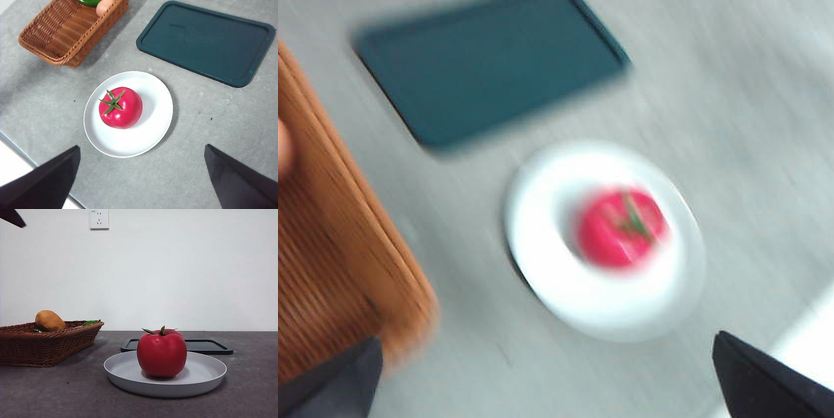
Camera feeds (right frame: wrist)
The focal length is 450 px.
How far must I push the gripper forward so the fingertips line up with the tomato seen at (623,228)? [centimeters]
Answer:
24.8 centimeters
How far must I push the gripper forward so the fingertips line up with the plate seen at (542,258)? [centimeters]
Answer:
26.6 centimeters
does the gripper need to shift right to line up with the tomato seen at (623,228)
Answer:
yep
